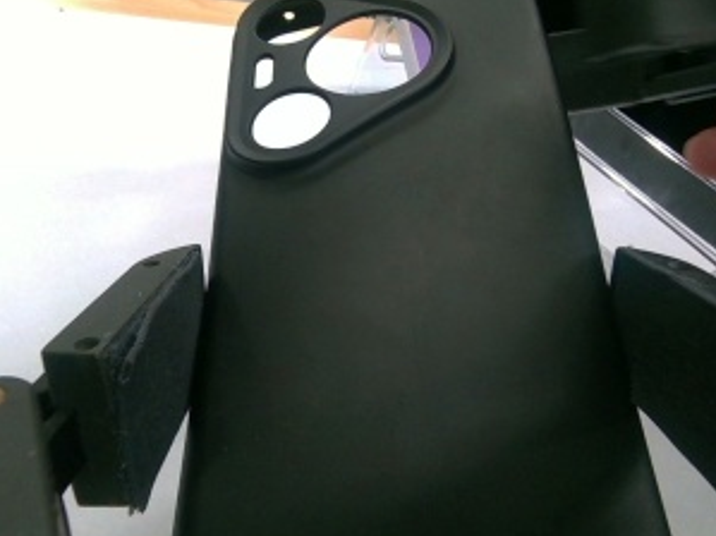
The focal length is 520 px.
Find the distance between the spot at pixel (147,367) and the camera.
(A) 0.07m
(B) 0.04m

(A) 0.07m

Tell me the distance from the camera to the spot at pixel (108,474).
(A) 0.07m
(B) 0.04m

(A) 0.07m

Tell me the distance from the camera to the spot at pixel (372,489).
(A) 0.33m
(B) 0.16m
(C) 0.07m

(C) 0.07m

Camera distance of the spot at pixel (243,147)?
(A) 0.02m
(B) 0.03m
(C) 0.05m
(D) 0.10m

(D) 0.10m

Does the spot at pixel (381,84) or the spot at pixel (446,360) sit farther from the camera?
(A) the spot at pixel (446,360)
(B) the spot at pixel (381,84)

(B) the spot at pixel (381,84)

Distance from the spot at pixel (381,84) to the spot at pixel (108,474)?
(A) 0.68m
(B) 0.34m

(B) 0.34m

Are the camera and the spot at pixel (422,226) less than 0.06m apart?
(A) Yes
(B) No

(B) No

